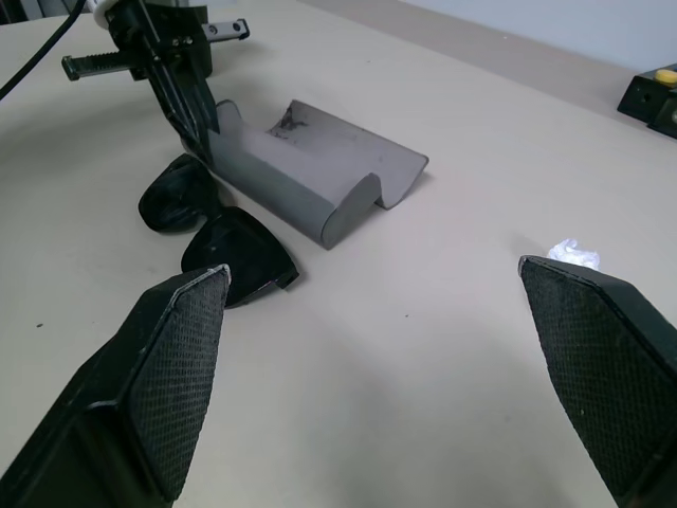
Please tell me the depth of the point at column 151, row 271 as seen from the camera.
Options: 0.248 m | 0.137 m
0.248 m
Please tell me the depth of the point at column 147, row 474 as seen from the camera.
Options: 0.037 m | 0.102 m | 0.061 m | 0.022 m
0.061 m
Please tell me the depth of the point at column 570, row 278 as seen from the camera.
Options: 0.118 m | 0.080 m
0.080 m
Please tell me the depth of the point at column 424, row 409 as seen from the camera.
Options: 0.086 m | 0.042 m | 0.178 m | 0.369 m
0.178 m
